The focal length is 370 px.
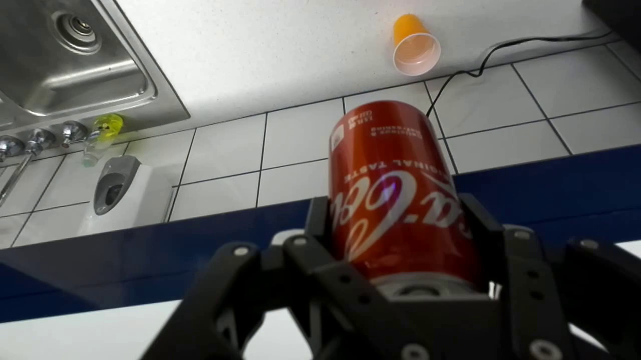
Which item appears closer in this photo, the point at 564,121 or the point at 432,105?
the point at 564,121

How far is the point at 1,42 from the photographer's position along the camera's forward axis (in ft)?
2.93

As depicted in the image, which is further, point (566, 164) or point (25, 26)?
point (25, 26)

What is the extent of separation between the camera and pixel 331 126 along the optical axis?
87.7cm

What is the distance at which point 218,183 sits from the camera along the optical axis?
838 mm

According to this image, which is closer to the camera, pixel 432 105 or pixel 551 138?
pixel 551 138

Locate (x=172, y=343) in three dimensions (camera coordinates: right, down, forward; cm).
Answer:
(-3.3, 3.7, 8.0)

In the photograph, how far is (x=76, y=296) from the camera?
0.936 feet

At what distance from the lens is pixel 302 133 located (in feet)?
2.90

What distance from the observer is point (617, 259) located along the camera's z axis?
0.345 ft

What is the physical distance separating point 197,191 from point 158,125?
10.64 inches

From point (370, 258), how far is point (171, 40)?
824mm

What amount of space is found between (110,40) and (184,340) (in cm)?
104.8

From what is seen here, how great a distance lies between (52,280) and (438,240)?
32.3 cm

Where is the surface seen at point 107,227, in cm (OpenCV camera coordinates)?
(-41.2, 9.8, 69.7)

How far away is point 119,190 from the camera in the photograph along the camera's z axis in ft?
2.45

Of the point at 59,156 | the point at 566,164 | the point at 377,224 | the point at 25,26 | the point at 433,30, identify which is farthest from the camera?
the point at 59,156

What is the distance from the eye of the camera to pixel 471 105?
2.709 ft

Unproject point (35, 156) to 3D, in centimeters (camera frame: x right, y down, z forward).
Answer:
(-78.0, -5.2, 98.9)

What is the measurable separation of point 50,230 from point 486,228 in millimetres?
1011

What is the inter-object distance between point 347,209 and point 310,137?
73.6 centimetres

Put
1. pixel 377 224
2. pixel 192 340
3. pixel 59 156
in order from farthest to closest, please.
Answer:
pixel 59 156, pixel 377 224, pixel 192 340

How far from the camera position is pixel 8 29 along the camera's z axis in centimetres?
88.2
